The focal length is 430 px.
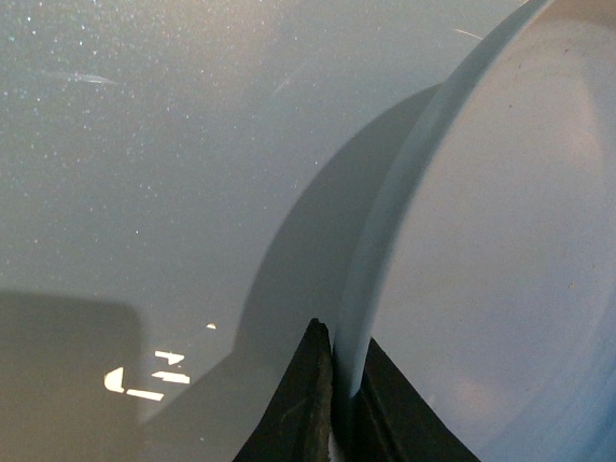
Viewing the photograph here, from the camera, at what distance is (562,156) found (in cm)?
14.4

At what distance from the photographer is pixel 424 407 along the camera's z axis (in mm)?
72

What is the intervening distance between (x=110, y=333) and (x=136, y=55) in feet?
0.210

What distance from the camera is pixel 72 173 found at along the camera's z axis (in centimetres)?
9.1

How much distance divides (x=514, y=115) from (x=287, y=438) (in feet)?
0.355

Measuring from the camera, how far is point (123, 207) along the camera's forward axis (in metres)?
0.097

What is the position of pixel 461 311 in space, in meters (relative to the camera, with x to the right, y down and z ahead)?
(0.046, 0.024, 0.129)

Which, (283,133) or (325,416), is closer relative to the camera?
(325,416)

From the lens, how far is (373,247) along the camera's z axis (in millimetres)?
80

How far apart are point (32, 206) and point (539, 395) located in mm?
188

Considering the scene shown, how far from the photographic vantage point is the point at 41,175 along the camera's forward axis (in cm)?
8.8

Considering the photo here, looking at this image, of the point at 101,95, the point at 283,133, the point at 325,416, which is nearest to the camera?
the point at 325,416

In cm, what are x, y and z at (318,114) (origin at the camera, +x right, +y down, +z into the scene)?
(0.3, -3.2, 12.1)

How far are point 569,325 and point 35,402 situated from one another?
0.609ft

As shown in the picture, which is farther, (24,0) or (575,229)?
(575,229)

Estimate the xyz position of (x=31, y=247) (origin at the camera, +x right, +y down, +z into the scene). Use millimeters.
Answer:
(-59, 3, 89)

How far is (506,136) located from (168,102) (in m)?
0.093

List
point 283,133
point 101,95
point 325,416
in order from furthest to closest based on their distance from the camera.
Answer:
1. point 283,133
2. point 101,95
3. point 325,416

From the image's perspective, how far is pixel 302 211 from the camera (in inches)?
4.79

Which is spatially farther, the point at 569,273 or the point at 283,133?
the point at 569,273

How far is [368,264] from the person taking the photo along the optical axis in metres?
0.080

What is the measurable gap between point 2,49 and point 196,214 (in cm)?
5.1

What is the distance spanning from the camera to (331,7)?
119mm
